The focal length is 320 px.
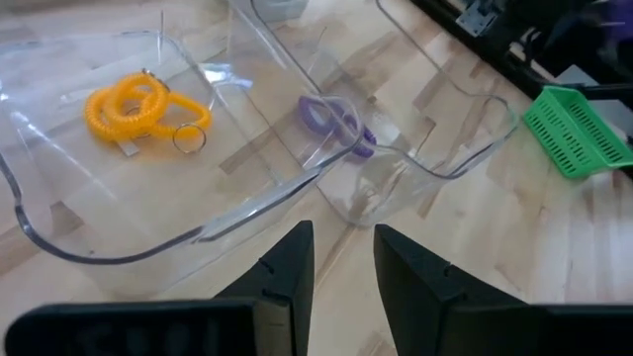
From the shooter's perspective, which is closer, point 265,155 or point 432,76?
point 265,155

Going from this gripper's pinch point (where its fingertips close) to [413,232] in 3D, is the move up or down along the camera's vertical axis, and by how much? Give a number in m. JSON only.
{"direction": "down", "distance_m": 0.032}

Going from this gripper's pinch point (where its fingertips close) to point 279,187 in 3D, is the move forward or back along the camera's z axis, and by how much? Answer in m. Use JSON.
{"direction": "forward", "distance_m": 0.160}

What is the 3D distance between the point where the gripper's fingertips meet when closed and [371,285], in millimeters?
171

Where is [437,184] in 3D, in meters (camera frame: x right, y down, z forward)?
(0.135, 0.004, 0.364)

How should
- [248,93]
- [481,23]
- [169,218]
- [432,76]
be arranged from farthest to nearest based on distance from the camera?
1. [481,23]
2. [432,76]
3. [248,93]
4. [169,218]

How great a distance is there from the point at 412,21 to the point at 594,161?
1.197 ft

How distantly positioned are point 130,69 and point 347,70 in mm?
246

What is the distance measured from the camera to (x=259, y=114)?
31.4 cm

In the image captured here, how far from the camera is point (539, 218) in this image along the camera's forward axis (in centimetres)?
40.9

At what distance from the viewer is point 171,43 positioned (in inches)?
12.49

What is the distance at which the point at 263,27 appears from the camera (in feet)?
1.282

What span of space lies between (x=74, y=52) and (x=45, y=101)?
58mm

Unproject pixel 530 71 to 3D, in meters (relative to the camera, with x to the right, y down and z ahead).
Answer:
(0.403, -0.208, 0.605)

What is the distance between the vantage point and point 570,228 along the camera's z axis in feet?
1.387

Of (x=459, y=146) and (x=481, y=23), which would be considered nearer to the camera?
(x=459, y=146)

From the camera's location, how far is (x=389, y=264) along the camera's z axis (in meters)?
0.090

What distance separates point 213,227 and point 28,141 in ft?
0.450

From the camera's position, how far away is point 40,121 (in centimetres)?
22.7

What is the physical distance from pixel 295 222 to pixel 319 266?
0.137ft

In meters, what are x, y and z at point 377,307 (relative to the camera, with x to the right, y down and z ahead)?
(0.046, 0.101, 0.255)

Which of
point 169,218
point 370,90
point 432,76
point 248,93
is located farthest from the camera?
point 432,76

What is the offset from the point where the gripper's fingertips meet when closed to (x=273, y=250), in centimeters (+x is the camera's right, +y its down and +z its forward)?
(-2.2, -0.1, -2.7)

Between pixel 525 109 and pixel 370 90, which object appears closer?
pixel 370 90

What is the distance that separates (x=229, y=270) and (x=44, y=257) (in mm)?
108

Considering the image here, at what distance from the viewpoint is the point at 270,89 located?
338mm

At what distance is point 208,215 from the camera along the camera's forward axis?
9.48 inches
